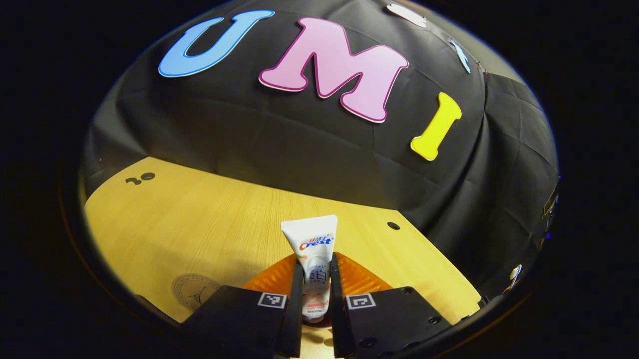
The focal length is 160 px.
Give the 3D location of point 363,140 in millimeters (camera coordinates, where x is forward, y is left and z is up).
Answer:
(439, -128, 146)

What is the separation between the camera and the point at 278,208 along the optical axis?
40.5cm

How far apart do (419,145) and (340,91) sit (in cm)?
33.4

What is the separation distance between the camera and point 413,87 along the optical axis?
35.4 centimetres

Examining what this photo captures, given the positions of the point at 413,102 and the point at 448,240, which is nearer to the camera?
the point at 413,102

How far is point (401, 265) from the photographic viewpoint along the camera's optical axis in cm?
32.0

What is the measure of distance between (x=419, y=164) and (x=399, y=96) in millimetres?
286

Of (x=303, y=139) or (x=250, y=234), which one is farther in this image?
(x=303, y=139)

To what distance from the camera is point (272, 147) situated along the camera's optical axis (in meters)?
0.414

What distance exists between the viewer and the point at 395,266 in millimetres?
313

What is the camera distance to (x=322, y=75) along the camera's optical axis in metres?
0.313

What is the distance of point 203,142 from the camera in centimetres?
36.2

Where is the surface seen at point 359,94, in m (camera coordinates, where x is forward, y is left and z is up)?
(0.357, -0.107, 0.271)

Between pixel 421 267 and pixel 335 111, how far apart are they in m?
0.542

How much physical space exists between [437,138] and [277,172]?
0.578m

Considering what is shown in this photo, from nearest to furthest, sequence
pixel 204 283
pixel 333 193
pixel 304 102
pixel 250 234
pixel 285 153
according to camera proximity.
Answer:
pixel 204 283, pixel 250 234, pixel 304 102, pixel 285 153, pixel 333 193

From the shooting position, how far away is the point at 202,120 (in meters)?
0.319

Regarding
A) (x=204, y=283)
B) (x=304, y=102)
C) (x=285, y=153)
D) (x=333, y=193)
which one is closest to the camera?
(x=204, y=283)

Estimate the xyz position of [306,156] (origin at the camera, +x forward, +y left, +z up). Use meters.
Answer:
(0.447, 0.037, 0.090)

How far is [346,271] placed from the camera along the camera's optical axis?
0.107m

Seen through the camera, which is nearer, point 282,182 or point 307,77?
point 307,77

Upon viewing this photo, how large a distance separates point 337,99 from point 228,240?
44.0 centimetres

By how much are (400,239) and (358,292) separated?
457 mm
